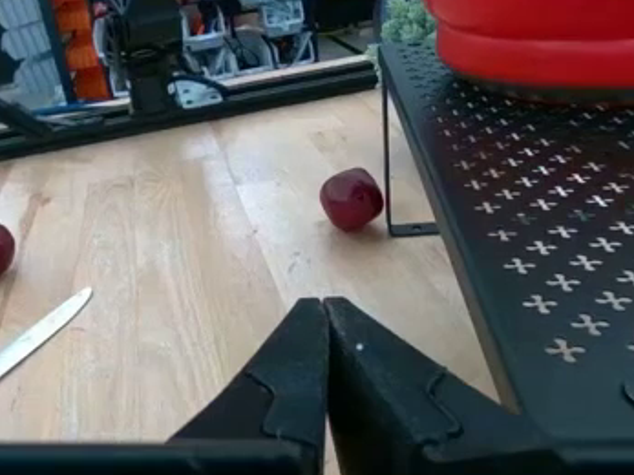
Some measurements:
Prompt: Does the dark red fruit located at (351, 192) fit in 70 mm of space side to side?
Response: yes

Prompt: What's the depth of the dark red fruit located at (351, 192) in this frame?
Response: around 425 mm

